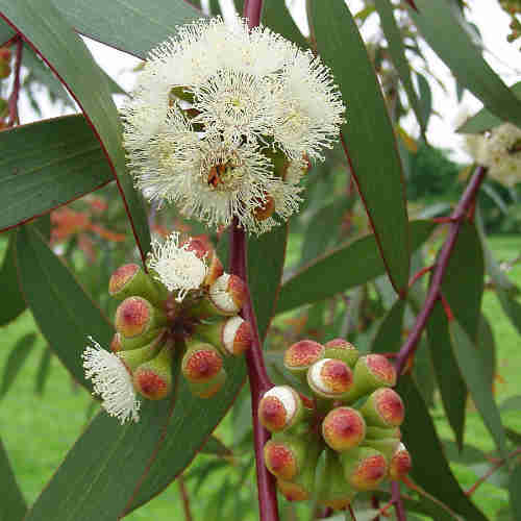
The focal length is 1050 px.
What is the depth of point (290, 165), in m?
0.184
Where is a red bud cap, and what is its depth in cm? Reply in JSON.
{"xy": [329, 378], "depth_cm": 15.9}
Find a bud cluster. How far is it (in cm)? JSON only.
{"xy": [173, 321], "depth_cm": 17.2}
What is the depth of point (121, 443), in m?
0.191
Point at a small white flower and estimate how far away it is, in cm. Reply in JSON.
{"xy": [110, 382], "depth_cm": 17.9}
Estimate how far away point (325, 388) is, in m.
0.160
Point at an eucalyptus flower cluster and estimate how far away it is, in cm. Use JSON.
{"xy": [229, 122], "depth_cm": 17.2}
